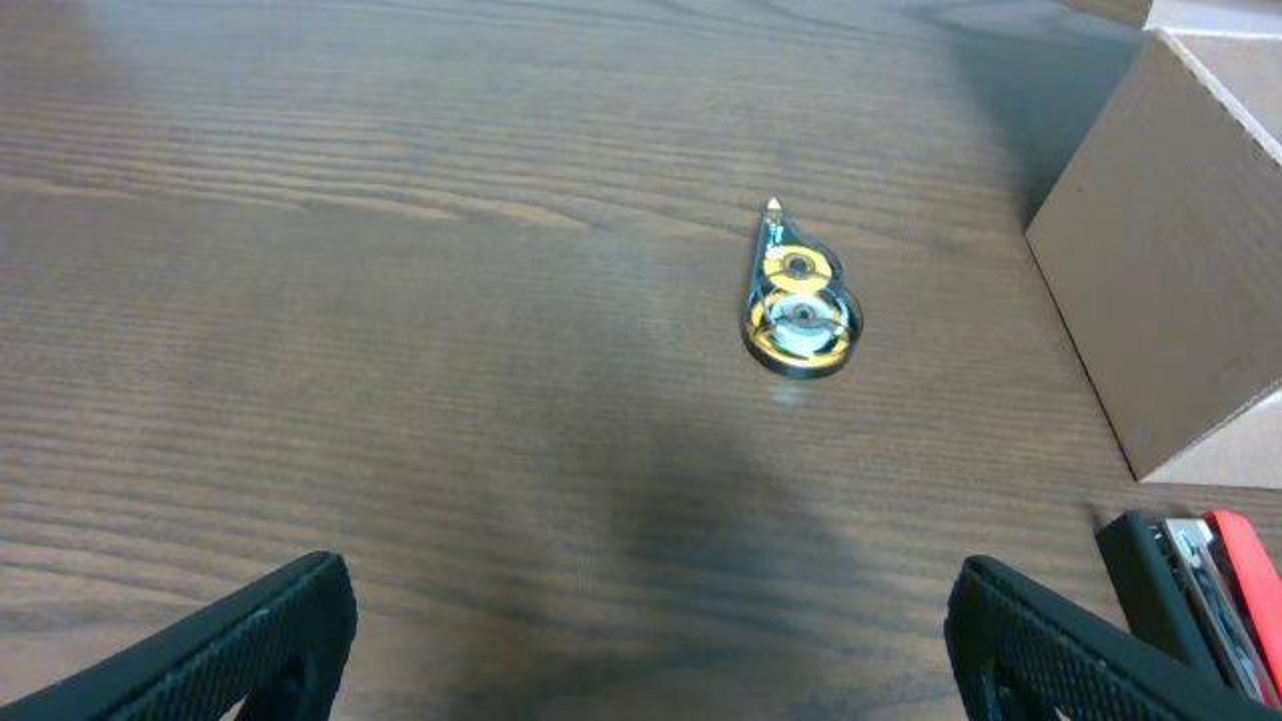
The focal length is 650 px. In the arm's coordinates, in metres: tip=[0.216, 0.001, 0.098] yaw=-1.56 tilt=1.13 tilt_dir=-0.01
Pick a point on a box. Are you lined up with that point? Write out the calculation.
Box: at (1154, 231)
Spot straight below the gripper: below the image
Error right in the image: about 0.181 m
Error up in the image: about 0.144 m
Image right, in the arm's axes = (cos(yaw), sin(yaw)) = (cos(-1.56), sin(-1.56)) = (0.011, -1.000)
Image up, in the arm's axes = (-sin(yaw), cos(yaw)) = (1.000, 0.011)
Move = error right * image right + error up * image up = 0.181 * (0.011, -1.000) + 0.144 * (1.000, 0.011) = (0.146, -0.179) m
Target = tip + move = (0.216, 0.001) + (0.146, -0.179) = (0.362, -0.178) m
Length of the move = sqrt(0.146^2 + (-0.179)^2) = 0.231 m
Lined up (within 0.02 m)? 0.231 >= 0.02, so no
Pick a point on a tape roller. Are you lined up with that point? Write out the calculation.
Tape roller: at (804, 317)
Spot straight below the gripper: below the image
Error right in the image: about 0.068 m
Error up in the image: about 0.142 m
Image right, in the arm's axes = (cos(yaw), sin(yaw)) = (cos(-1.56), sin(-1.56)) = (0.011, -1.000)
Image up, in the arm's axes = (-sin(yaw), cos(yaw)) = (1.000, 0.011)
Move = error right * image right + error up * image up = 0.068 * (0.011, -1.000) + 0.142 * (1.000, 0.011) = (0.143, -0.066) m
Target = tip + move = (0.216, 0.001) + (0.143, -0.066) = (0.359, -0.065) m
Length of the move = sqrt(0.143^2 + (-0.066)^2) = 0.157 m
Lined up (within 0.02 m)? 0.157 >= 0.02, so no
